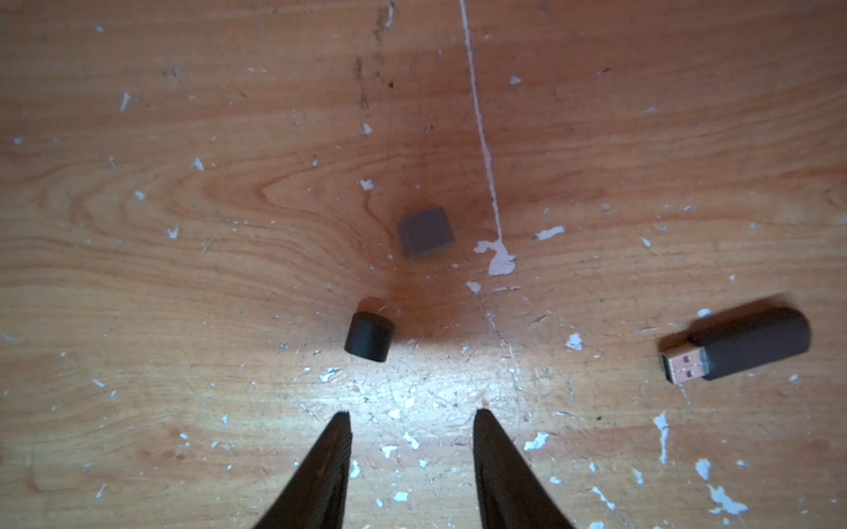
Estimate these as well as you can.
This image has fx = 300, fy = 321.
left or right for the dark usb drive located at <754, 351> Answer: right
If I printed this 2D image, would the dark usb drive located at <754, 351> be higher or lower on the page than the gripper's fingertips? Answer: higher
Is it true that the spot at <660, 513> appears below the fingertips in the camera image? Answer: yes
